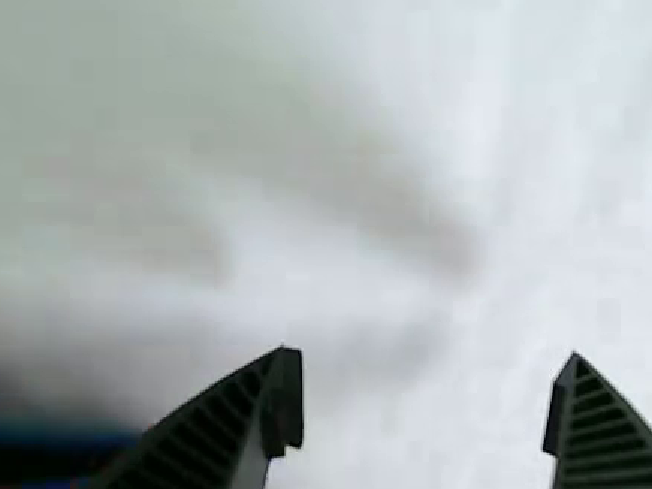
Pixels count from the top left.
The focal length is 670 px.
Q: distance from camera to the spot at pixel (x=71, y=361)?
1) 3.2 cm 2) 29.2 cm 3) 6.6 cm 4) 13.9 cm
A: 4) 13.9 cm
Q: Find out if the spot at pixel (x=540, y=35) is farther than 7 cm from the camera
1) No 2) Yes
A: 2) Yes
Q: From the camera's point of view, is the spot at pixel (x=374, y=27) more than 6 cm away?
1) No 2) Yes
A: 2) Yes
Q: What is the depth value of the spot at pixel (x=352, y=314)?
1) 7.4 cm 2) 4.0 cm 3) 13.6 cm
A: 3) 13.6 cm
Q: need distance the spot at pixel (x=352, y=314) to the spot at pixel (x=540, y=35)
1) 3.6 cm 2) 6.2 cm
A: 2) 6.2 cm
